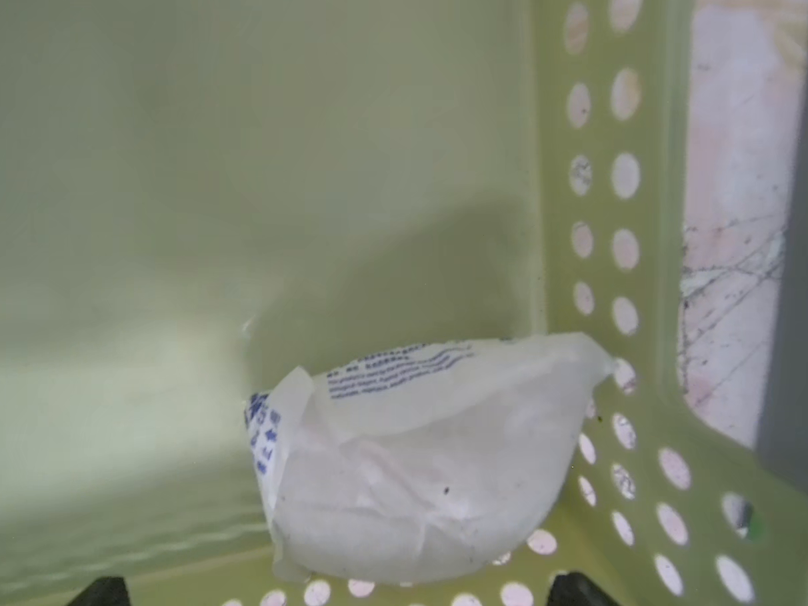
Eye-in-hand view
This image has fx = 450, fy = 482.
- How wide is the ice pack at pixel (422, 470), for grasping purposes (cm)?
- Best guess: 6.1 centimeters.
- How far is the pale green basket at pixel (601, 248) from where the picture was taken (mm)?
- 109 millimeters, roughly.
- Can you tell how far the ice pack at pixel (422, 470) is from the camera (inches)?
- It's 4.6 inches away.
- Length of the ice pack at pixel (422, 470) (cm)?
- I'd put the ice pack at pixel (422, 470) at 8.6 centimeters.
